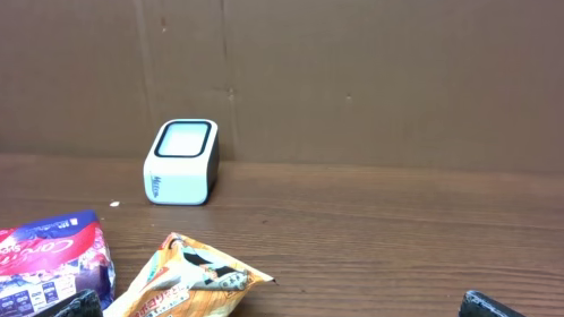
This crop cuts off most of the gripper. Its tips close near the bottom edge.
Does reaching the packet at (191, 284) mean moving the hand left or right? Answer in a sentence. The side of the gripper that the packet at (191, 284) is on is the left.
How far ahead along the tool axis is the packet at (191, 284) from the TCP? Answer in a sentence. The along-axis distance from the fingertips to the packet at (191, 284) works out to 161 millimetres.
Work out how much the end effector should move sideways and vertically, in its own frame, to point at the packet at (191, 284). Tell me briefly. Shift 70 millimetres to the left and 131 millimetres down.
